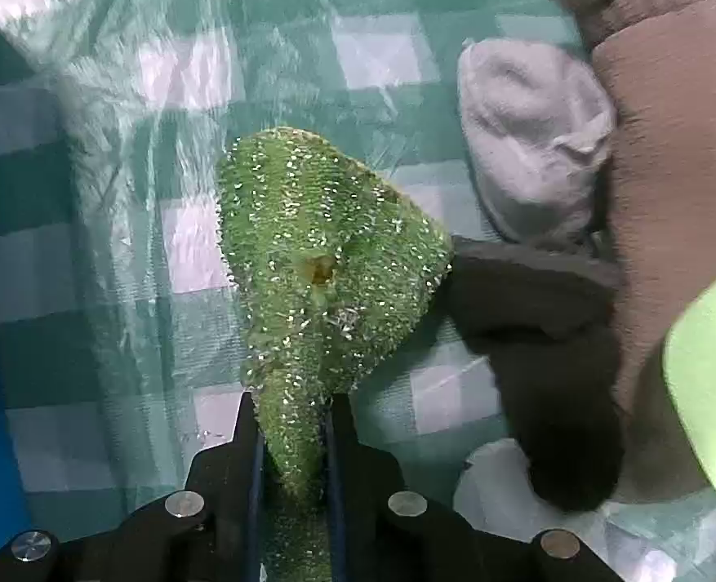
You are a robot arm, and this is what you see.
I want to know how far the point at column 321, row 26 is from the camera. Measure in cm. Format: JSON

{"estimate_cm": 16.0}

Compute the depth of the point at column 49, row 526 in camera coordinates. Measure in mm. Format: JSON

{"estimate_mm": 135}

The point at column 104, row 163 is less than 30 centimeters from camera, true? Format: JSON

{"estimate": true}

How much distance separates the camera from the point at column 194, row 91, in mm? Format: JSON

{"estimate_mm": 151}

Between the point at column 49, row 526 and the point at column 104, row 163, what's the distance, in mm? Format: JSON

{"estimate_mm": 128}

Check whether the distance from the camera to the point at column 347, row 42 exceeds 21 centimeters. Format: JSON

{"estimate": false}

